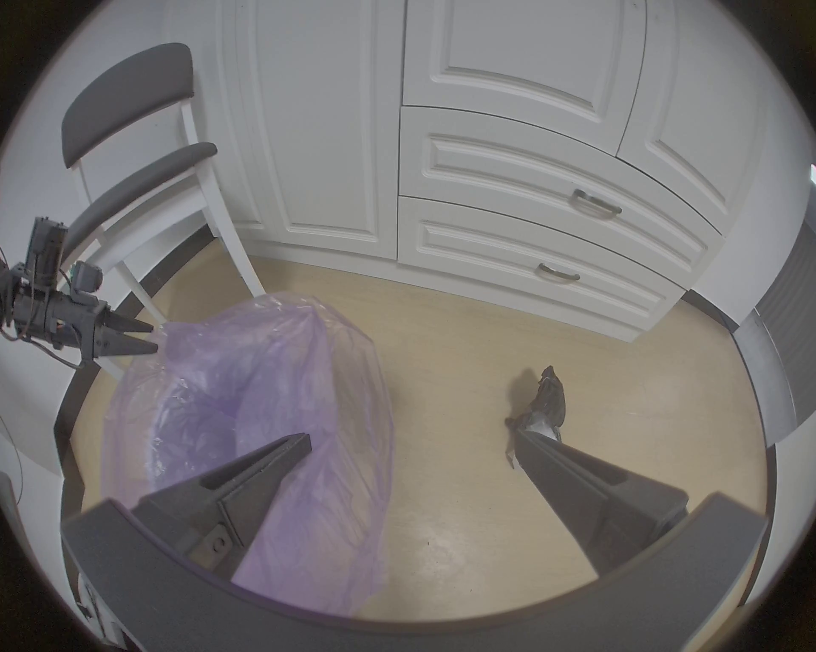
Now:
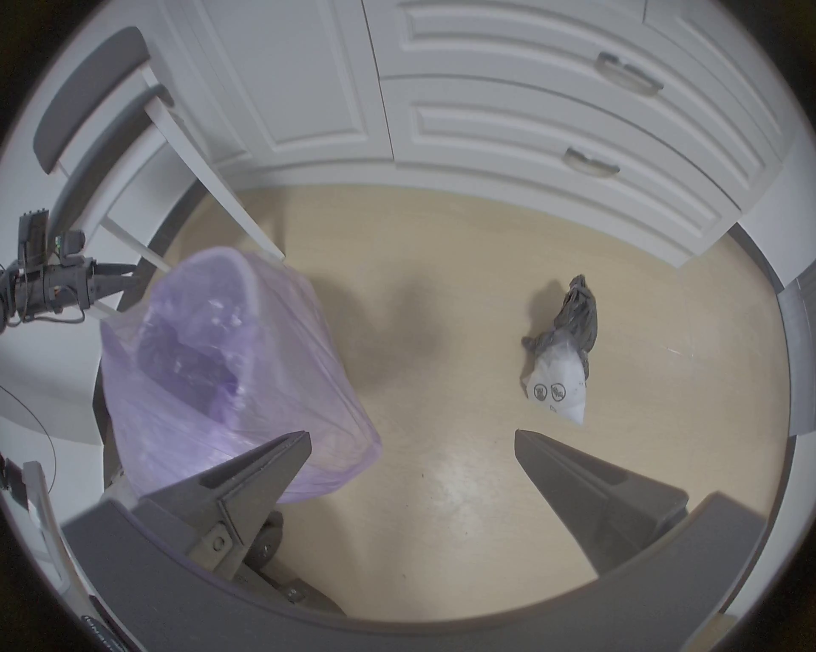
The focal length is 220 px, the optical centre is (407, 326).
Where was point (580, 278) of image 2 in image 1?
[550, 369]
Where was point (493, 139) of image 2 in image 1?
[482, 254]
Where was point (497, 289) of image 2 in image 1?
[482, 379]
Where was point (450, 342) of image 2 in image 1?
[446, 425]
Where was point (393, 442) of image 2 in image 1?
[399, 515]
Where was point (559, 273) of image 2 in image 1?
[531, 362]
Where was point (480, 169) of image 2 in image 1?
[468, 276]
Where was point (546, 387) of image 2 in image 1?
hidden
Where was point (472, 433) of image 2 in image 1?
[469, 502]
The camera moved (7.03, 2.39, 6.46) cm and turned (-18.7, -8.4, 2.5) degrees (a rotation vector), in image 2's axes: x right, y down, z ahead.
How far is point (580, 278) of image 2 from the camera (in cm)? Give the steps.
In image 1: (550, 369)
Lens distortion: too large to triangulate
Depth ≈ 28.9 cm
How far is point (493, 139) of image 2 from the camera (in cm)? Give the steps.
In image 1: (482, 254)
Lens distortion: too large to triangulate
Depth ≈ 31.6 cm
